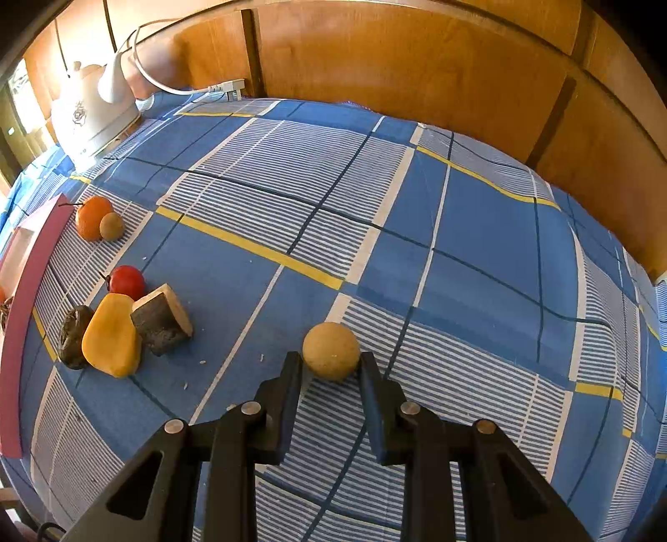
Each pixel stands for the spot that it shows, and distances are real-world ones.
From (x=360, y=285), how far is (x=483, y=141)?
0.851 ft

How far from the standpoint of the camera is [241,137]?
21.4cm

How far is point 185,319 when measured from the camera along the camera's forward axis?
124 millimetres

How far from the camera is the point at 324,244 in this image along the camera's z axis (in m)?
0.154

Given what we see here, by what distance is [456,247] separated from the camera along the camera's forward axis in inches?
6.05

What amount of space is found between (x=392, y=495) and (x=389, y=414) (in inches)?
2.37

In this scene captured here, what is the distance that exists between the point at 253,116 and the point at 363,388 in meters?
0.292

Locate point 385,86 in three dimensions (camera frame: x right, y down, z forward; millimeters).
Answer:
(68, -241, 226)

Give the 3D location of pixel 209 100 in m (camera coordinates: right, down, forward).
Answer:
(-0.180, -0.290, 0.278)

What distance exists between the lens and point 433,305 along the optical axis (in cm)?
13.6

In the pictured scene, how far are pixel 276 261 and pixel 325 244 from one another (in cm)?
3.1

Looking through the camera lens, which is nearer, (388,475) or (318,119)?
(388,475)

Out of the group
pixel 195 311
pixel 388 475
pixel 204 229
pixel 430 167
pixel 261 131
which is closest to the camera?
pixel 388 475

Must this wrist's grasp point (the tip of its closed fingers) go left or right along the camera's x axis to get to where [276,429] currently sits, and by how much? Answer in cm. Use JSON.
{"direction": "left", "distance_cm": 1.7}

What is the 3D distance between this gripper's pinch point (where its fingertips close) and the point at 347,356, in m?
0.023

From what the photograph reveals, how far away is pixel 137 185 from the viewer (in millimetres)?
188

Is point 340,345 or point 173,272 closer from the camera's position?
point 340,345

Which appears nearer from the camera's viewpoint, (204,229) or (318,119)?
(204,229)

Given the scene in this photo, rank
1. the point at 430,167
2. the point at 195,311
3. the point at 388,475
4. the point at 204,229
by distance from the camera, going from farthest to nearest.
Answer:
the point at 430,167, the point at 204,229, the point at 195,311, the point at 388,475

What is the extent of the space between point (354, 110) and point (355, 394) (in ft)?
0.894

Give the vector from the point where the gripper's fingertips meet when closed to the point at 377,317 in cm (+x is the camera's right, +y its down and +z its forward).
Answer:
(2.5, -2.3, 0.4)

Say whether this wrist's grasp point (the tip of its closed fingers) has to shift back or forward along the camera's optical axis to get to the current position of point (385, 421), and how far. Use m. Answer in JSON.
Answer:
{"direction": "back", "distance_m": 0.056}

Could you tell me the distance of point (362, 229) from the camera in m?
0.159

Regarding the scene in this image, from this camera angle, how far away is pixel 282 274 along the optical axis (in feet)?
0.476

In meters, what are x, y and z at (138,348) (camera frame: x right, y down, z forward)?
(-0.105, 0.032, 0.111)

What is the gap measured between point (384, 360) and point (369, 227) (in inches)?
3.32

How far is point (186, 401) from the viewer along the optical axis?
112 millimetres
